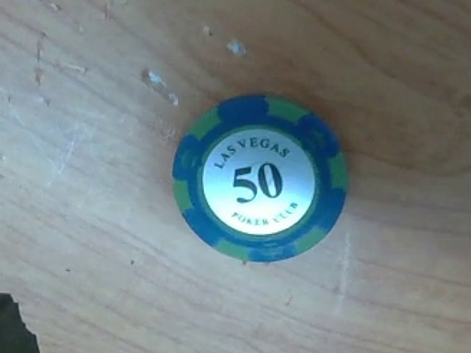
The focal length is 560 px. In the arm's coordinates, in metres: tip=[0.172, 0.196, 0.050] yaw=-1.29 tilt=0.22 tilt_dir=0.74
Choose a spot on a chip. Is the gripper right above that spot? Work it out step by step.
Chip: at (259, 174)
Spot straight below the gripper: (278, 230)
Gap right in the picture ≈ -0.004 m
Gap up in the picture ≈ 0.014 m
Picture right, in the arm's axes = (cos(yaw), sin(yaw)) = (cos(-1.29), sin(-1.29)) = (0.277, -0.961)
Picture up, in the arm's axes = (-sin(yaw), cos(yaw)) = (0.961, 0.277)
Move = gap right × picture right + gap up × picture up = -0.004 × (0.277, -0.961) + 0.014 × (0.961, 0.277) = (0.012, 0.008) m
Target = tip + move = (0.172, 0.196) + (0.012, 0.008) = (0.184, 0.204) m
Distance to move = √(0.012² + 0.008²) = 0.014 m
Lined up (within 0.02 m)? 0.014 < 0.02, so yes
